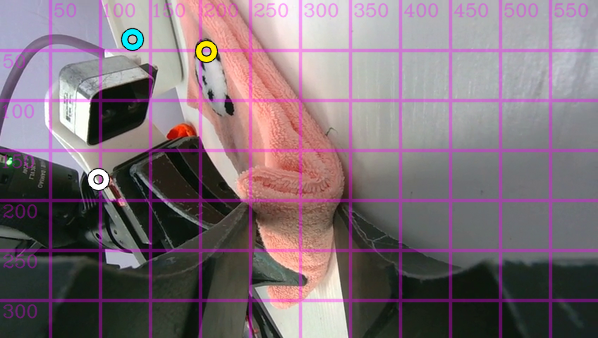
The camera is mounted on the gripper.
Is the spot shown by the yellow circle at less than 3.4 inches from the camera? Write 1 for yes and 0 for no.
0
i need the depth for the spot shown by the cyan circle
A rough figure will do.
Approximately 16 inches.
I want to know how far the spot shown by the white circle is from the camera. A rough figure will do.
Approximately 7 inches.
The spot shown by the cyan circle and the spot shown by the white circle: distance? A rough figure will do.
Approximately 12 inches.
